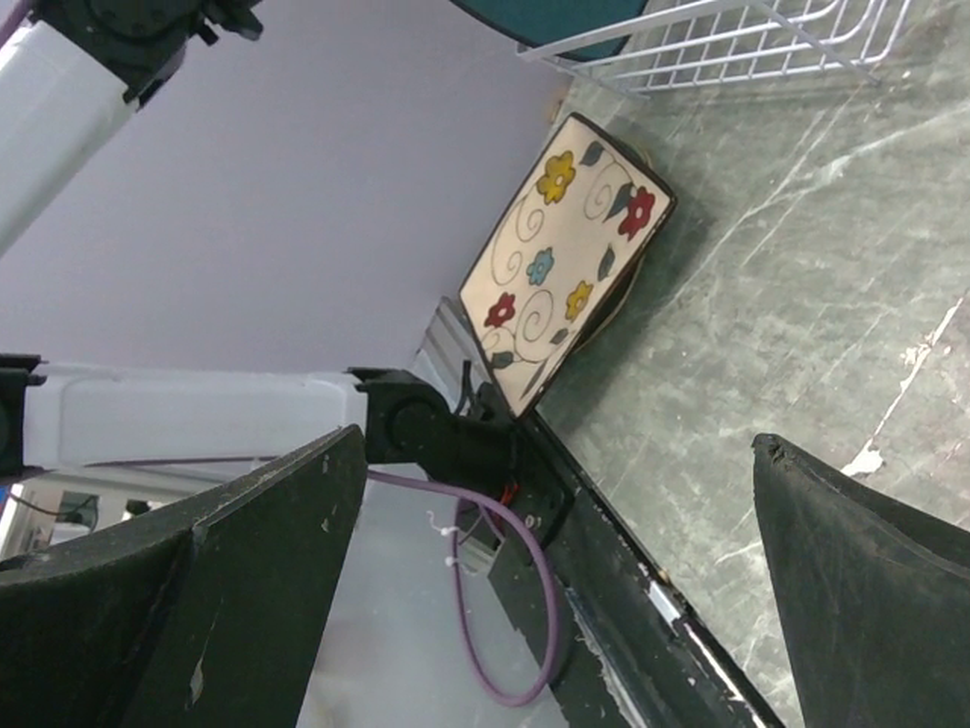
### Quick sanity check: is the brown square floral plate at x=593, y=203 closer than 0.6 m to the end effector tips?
Yes

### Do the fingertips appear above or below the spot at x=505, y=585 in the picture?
Above

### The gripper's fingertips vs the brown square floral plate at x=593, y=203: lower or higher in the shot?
Lower

